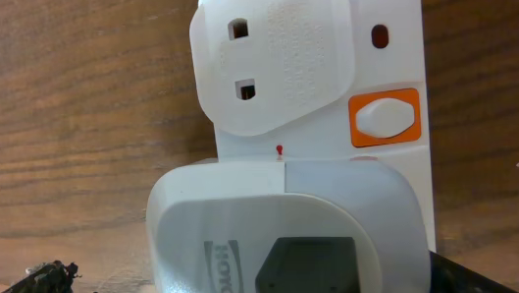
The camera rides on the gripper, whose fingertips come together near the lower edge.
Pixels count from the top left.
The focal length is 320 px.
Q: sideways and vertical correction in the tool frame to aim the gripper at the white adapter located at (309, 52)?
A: 2.6 cm to the right; 6.2 cm up
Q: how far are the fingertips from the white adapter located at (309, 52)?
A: 7.2 cm
